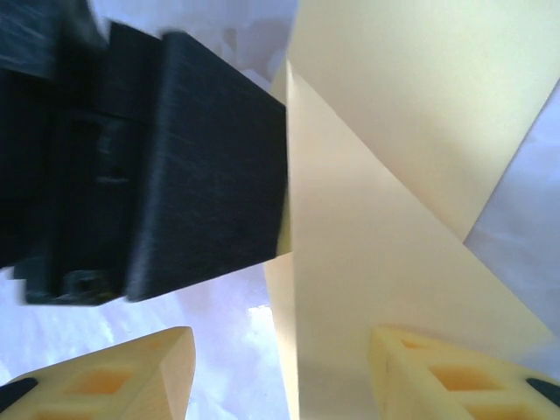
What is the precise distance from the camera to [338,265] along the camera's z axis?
0.327 ft

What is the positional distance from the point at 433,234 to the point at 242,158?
0.063 metres

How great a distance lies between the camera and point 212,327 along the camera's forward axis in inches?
5.88

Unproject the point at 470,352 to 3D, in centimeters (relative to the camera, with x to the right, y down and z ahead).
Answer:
(4.1, 3.0, 7.3)

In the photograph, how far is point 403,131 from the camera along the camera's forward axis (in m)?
0.115

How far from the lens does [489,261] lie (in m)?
0.099

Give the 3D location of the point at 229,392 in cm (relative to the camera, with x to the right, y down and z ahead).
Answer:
(-2.1, 7.4, 14.1)

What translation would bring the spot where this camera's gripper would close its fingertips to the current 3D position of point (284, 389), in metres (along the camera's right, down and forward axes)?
(0.001, 0.031, 0.035)

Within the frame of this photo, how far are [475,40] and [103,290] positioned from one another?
0.411ft

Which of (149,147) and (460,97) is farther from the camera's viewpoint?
(460,97)

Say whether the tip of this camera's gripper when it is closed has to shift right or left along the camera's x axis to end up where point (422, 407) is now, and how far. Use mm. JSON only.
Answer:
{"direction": "right", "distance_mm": 25}

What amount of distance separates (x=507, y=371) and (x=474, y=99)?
0.078 meters

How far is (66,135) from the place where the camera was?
0.065 m

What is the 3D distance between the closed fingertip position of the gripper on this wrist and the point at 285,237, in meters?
0.030

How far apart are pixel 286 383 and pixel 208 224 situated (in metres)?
0.083

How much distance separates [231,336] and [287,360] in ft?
0.090

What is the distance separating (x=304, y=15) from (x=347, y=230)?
0.095 meters

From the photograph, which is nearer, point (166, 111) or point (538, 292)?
point (166, 111)

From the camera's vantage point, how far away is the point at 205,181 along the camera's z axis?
0.241 feet

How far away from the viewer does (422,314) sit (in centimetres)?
10.1

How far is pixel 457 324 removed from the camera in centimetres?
9.8

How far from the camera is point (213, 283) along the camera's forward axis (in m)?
0.151

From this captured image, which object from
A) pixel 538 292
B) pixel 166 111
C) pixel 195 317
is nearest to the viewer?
pixel 166 111

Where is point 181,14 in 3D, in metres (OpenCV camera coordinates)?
(-0.052, -0.105, 0.180)

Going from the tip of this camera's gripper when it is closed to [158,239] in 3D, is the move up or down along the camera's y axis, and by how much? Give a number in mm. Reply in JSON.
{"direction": "up", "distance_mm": 30}

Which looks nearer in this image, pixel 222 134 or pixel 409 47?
pixel 222 134

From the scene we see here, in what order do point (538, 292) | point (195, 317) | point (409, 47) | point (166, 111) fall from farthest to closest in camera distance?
point (195, 317), point (409, 47), point (538, 292), point (166, 111)
